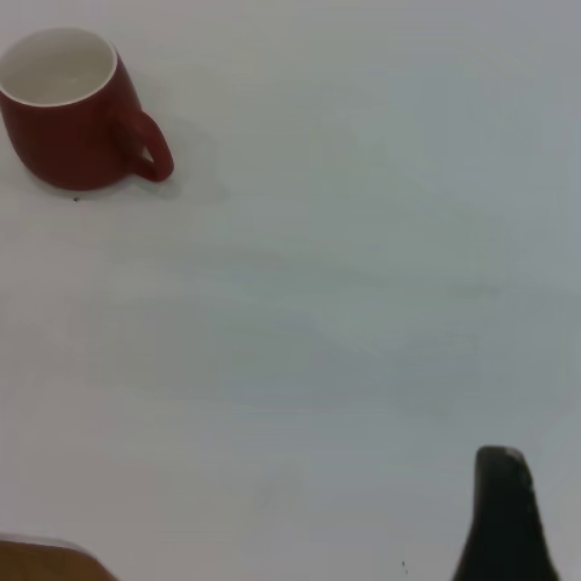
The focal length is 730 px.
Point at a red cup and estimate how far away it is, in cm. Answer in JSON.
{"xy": [79, 127], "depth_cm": 50.0}
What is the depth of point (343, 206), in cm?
56.7
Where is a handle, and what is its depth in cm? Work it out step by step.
Location: (143, 130)
Edges: (134, 109), (157, 182)
Span in the image = √((157 - 134)² + (182 - 109)²) = 77 px
Actual span ≈ 5.4 cm
Depth = focal length · actual span / span in the image = 730 · 5.4 / 77 = 51.2 cm
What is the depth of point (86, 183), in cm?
54.3
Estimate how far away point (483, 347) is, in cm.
51.4
